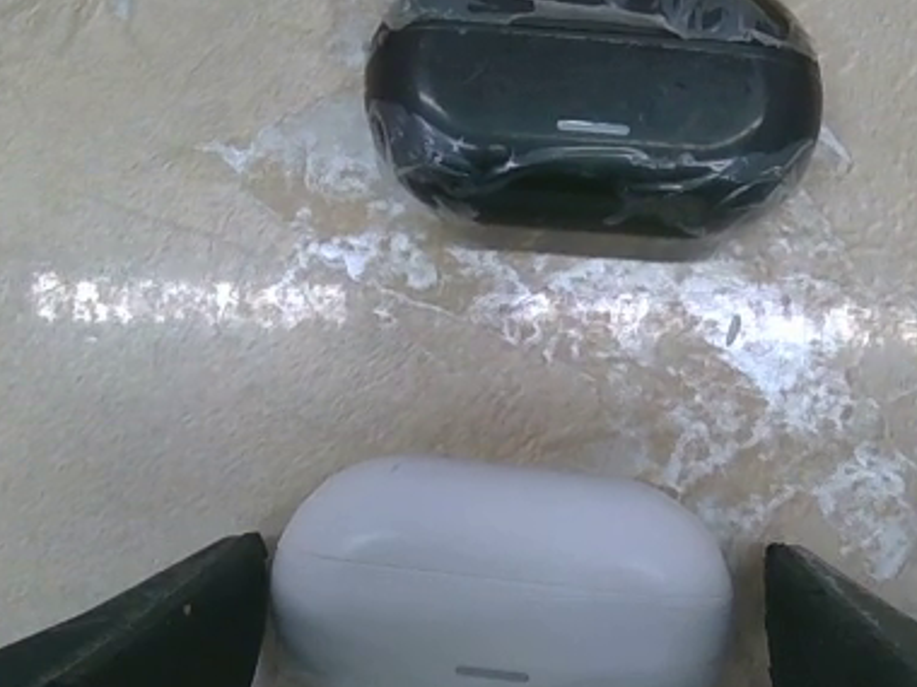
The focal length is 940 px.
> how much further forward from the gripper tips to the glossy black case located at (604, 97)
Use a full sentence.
The gripper's remaining advance to be level with the glossy black case located at (604, 97) is 3.7 cm.
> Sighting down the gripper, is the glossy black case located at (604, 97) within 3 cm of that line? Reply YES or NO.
NO
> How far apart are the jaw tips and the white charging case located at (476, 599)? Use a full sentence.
Distance from the claw tips to the white charging case located at (476, 599) is estimated at 2.1 cm.
